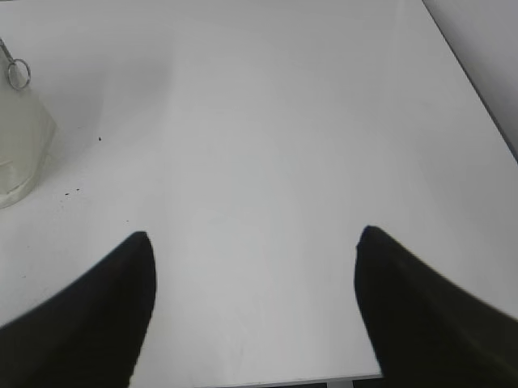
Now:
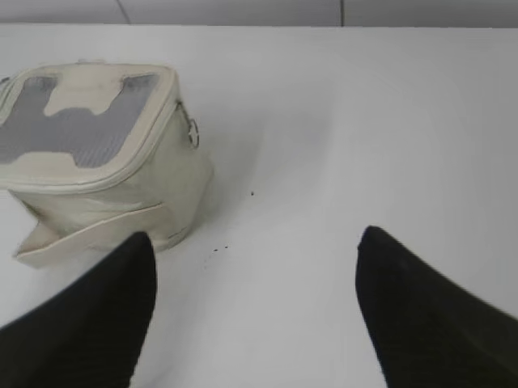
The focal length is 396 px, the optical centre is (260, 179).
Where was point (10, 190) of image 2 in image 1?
out of view
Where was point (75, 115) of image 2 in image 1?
out of view
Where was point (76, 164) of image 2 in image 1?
out of view
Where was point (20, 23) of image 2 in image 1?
out of view
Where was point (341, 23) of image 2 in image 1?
out of view
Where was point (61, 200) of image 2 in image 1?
out of view
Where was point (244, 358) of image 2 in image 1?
hidden
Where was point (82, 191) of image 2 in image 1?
out of view
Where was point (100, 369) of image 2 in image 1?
on the gripper
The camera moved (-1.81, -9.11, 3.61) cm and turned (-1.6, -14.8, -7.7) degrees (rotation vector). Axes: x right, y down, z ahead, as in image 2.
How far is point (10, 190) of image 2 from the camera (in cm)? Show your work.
Same point in image 1: out of view, so can't triangulate
Depth ≈ 33.5 cm
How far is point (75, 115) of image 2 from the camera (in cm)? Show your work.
Same point in image 1: out of view, so can't triangulate
Depth ≈ 35.5 cm
